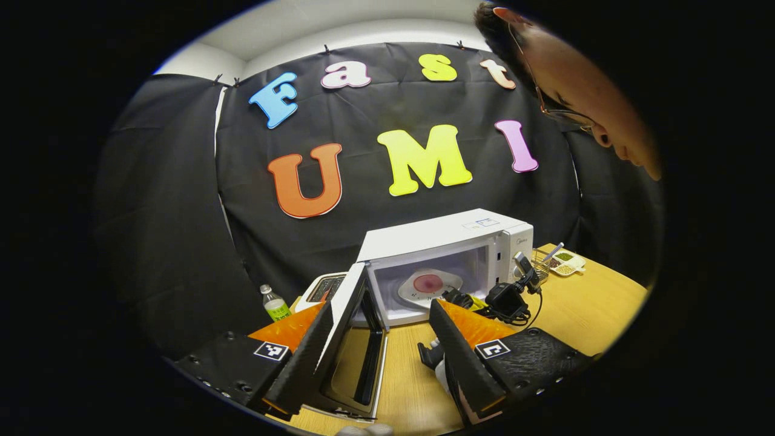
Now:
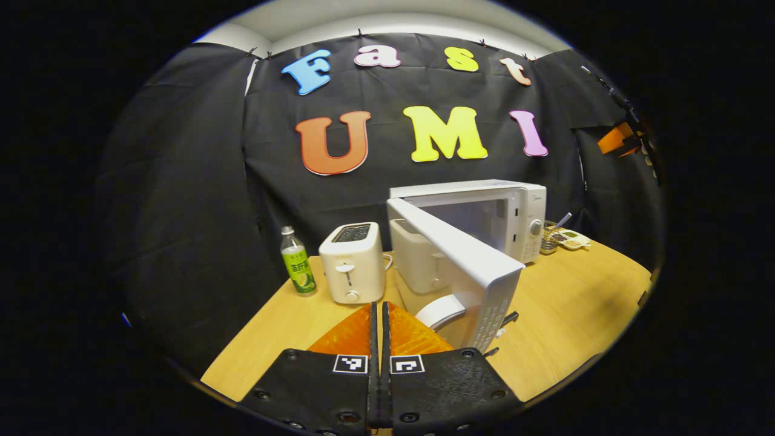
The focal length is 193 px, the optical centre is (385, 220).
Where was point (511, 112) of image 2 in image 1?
[496, 124]
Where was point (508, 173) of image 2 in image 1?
[495, 195]
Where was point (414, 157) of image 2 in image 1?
[392, 191]
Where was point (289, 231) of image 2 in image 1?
[267, 290]
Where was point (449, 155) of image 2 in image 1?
[430, 184]
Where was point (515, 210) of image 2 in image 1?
[497, 254]
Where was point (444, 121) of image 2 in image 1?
[422, 145]
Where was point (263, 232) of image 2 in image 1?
[252, 274]
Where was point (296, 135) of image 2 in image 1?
[270, 176]
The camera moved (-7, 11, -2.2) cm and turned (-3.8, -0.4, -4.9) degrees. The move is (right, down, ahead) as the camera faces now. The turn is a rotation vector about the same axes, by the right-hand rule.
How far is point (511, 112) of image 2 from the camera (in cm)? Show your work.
Match in image 1: (496, 124)
Lens distortion: too large to triangulate
Estimated depth ≈ 63.7 cm
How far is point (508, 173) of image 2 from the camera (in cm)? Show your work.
Match in image 1: (495, 195)
Lens distortion: too large to triangulate
Estimated depth ≈ 70.9 cm
